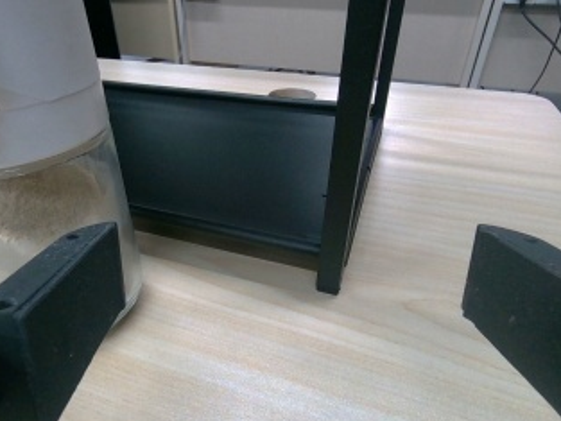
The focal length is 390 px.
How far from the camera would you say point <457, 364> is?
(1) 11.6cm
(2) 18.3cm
(2)

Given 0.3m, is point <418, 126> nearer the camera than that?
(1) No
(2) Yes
(1)

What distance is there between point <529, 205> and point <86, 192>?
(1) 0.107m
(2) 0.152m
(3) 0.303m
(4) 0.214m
(3)

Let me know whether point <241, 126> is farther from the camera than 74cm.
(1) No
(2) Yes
(1)

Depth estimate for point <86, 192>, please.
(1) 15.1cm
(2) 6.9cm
(1)

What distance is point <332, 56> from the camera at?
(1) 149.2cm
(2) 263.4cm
(1)

